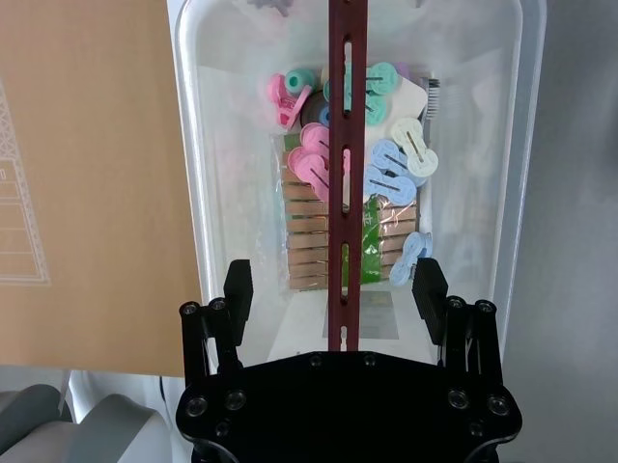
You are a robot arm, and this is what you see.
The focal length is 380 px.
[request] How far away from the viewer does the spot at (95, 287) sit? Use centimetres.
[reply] 48.2 cm.
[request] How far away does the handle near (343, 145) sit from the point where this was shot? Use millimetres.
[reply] 182 mm.
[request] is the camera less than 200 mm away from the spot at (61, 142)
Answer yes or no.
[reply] No.
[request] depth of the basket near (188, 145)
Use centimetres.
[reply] 22.6 cm.
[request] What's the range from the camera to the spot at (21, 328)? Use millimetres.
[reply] 514 mm.
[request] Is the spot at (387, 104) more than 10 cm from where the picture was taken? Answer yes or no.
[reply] Yes.
